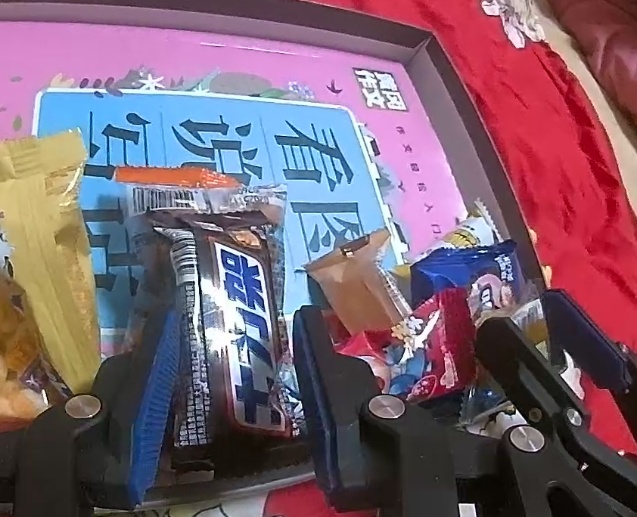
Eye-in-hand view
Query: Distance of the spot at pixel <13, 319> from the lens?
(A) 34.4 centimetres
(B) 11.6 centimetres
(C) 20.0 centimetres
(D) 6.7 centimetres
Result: B
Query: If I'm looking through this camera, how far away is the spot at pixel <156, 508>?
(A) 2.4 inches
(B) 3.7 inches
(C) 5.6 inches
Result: C
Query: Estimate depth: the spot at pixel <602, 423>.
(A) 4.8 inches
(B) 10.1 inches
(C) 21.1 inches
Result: B
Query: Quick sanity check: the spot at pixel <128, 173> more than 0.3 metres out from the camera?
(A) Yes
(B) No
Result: B
